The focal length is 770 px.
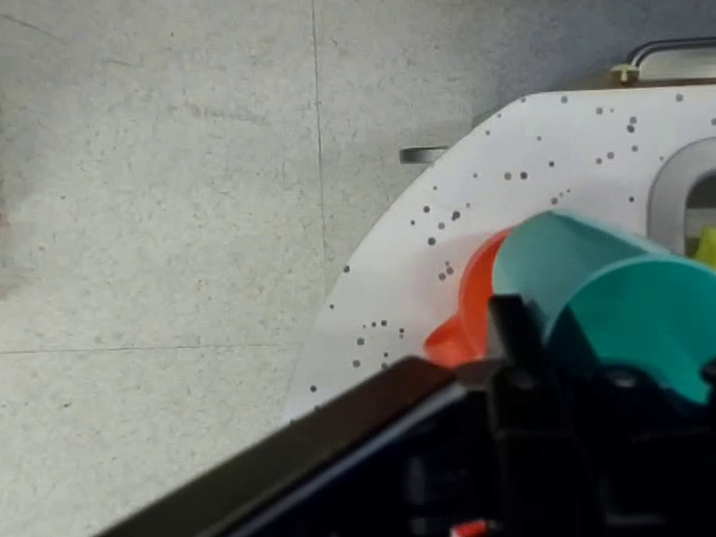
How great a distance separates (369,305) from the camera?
32.0 centimetres

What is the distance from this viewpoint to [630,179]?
1.000 ft

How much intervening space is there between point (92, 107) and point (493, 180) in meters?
0.684

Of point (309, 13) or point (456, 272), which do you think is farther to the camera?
point (309, 13)

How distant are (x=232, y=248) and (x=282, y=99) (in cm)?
17.8

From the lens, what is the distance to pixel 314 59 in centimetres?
85.6

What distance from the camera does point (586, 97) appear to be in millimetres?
301

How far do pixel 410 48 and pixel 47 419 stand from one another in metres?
0.601

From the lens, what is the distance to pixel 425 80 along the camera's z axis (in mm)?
853

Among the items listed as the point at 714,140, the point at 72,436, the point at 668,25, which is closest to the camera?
the point at 714,140

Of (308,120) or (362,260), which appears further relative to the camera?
(308,120)

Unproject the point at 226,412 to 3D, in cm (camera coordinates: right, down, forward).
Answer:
(-15.3, 16.9, 91.3)

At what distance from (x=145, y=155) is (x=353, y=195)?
238 millimetres

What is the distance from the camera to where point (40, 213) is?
89.6 cm

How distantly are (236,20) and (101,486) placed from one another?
0.564m

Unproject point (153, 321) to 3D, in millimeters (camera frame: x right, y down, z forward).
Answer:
(-236, 61, 904)

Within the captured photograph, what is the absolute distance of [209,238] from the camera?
88.9 centimetres

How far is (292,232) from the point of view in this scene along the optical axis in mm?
882

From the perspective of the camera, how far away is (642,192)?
30.6 centimetres

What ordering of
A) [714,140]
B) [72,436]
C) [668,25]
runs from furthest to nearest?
1. [72,436]
2. [668,25]
3. [714,140]

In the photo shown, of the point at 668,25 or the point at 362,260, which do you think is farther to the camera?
the point at 668,25

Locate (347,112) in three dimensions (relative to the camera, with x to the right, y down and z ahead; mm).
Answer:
(-11, -176, 862)

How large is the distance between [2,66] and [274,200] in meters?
0.332
